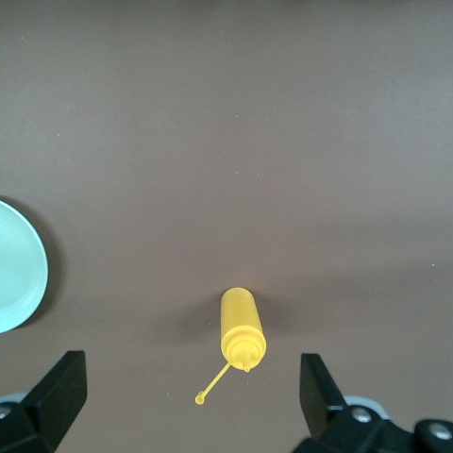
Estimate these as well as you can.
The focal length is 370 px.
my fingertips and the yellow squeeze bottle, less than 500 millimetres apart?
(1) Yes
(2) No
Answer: 1
